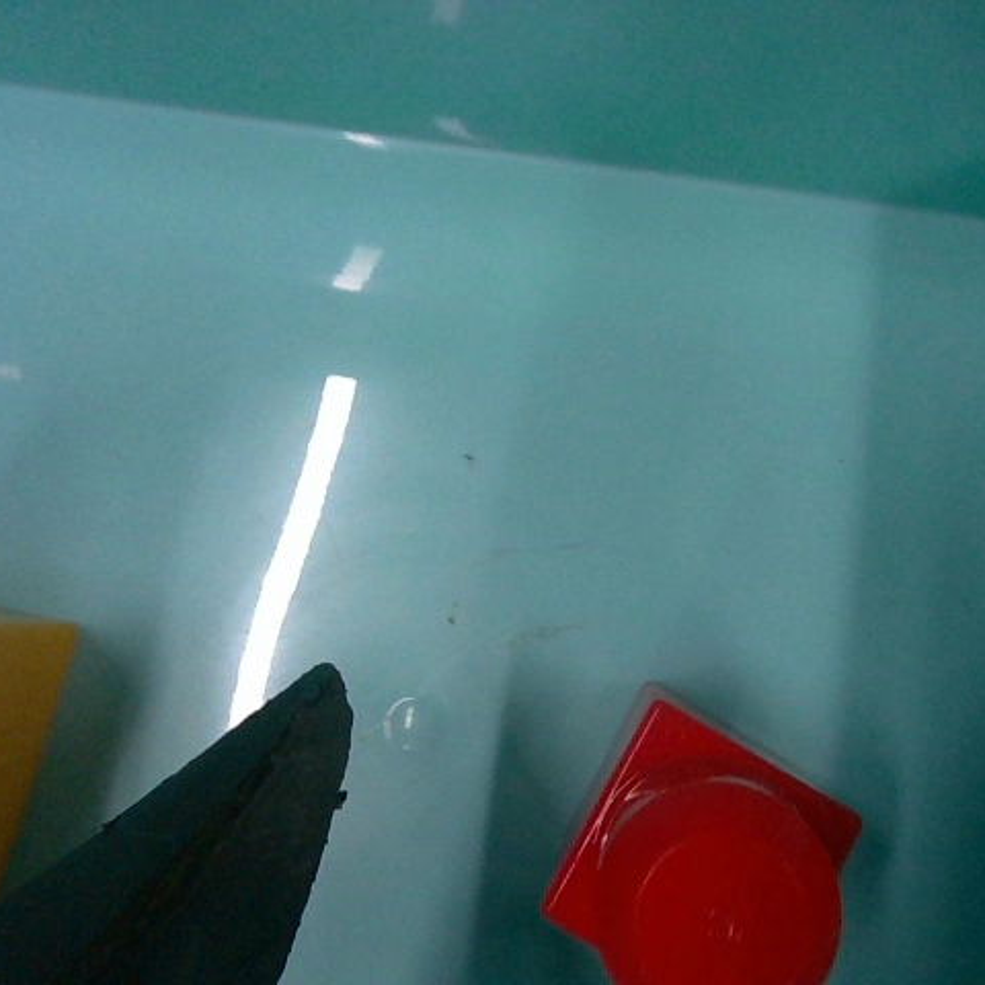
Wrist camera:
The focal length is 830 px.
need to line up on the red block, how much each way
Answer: 0.1 centimeters to the right, 0.5 centimeters down
